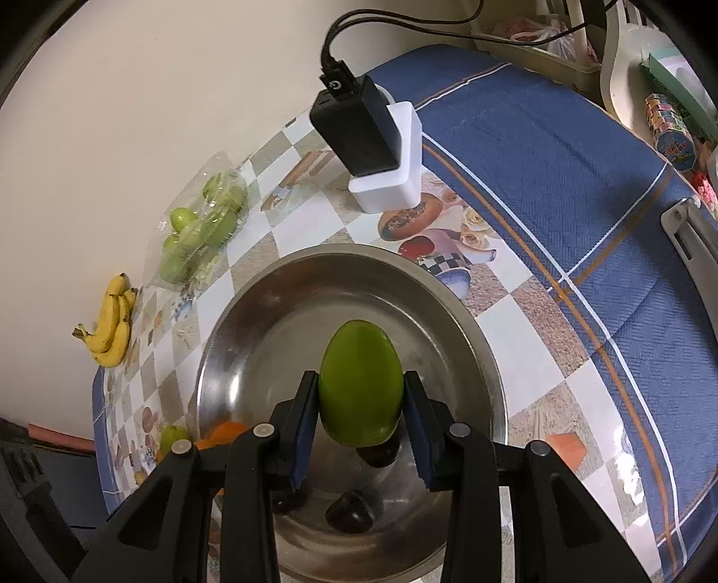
Q: please estimate depth for the spot at pixel <457, 405>
(in centimeters) Reply in plain English.
A: Depth: 14.0 centimeters.
Q: What's the straight distance from the spot at pixel <457, 405> over to the spot at pixel <289, 172>? (in centimeters) Reply in plain English.
A: I get 29.7 centimeters.
Q: 69 centimeters: is the spot at pixel <143, 319> farther than that from the camera? Return a boolean.
A: False
